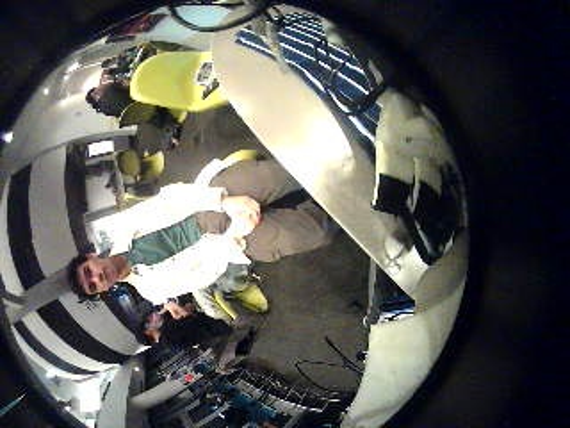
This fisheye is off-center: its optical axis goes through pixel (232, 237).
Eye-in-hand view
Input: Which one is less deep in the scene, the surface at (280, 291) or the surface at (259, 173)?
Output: surface at (259, 173)
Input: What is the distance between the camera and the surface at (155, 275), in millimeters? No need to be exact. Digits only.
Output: 517
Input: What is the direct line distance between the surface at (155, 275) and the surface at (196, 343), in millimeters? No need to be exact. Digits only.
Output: 793
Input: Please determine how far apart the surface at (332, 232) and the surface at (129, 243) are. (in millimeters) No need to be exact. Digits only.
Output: 750
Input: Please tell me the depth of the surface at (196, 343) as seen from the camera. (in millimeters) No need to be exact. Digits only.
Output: 888
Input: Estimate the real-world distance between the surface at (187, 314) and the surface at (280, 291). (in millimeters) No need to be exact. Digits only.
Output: 901
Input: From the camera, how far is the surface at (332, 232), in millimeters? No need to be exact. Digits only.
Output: 350
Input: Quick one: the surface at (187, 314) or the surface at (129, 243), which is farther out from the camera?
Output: surface at (187, 314)
